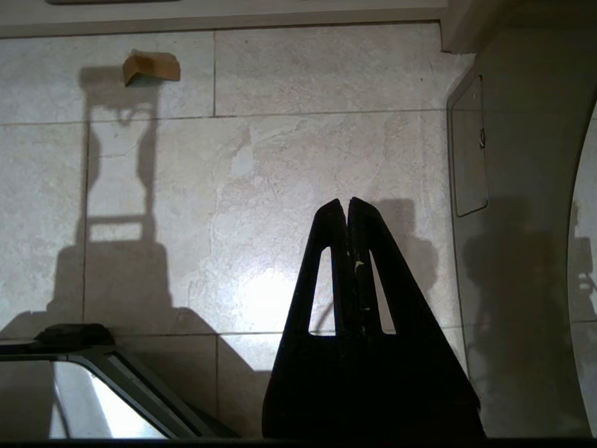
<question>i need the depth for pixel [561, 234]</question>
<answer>~31.4 cm</answer>
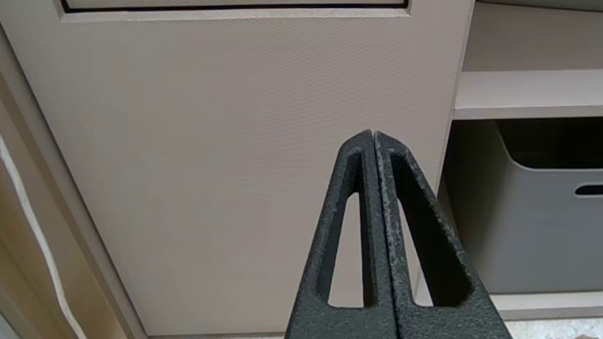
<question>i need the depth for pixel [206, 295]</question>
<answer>~75.1 cm</answer>
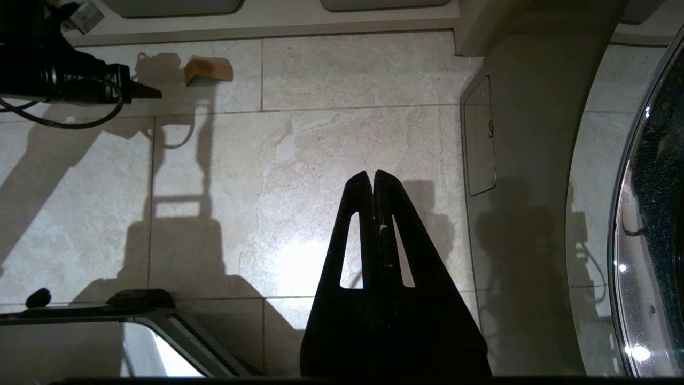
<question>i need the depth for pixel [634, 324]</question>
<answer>~23.5 cm</answer>
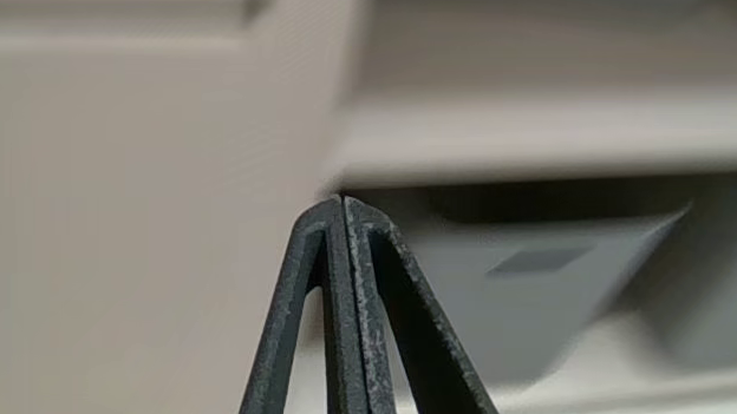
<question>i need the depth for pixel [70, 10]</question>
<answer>~40.5 cm</answer>
